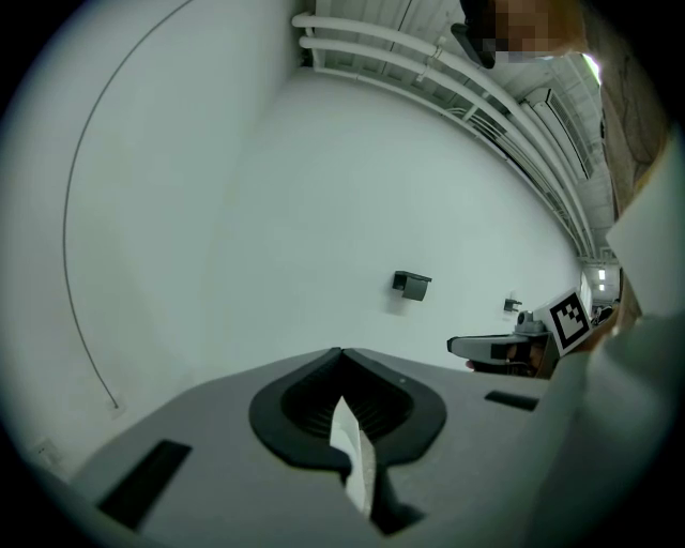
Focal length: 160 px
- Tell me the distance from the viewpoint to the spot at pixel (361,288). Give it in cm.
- 85.7 cm.
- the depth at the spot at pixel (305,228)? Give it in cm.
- 82.4 cm.
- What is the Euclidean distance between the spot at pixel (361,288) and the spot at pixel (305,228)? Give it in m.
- 0.435 m.
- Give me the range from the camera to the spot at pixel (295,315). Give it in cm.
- 81.5 cm.
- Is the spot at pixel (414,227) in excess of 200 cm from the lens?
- Nope.
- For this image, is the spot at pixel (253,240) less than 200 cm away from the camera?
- Yep.
